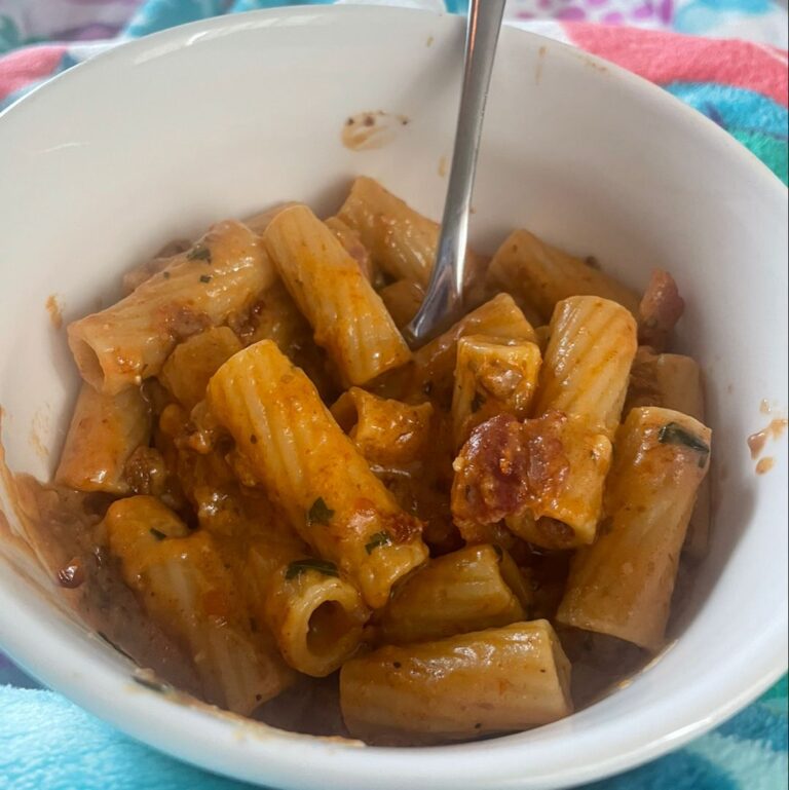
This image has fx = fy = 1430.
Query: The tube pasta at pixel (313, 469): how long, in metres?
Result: 0.047
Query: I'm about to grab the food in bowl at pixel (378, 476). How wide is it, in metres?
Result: 0.120
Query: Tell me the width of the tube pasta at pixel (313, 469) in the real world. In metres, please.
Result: 0.016
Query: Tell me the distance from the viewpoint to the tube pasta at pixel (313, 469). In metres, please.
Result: 0.243
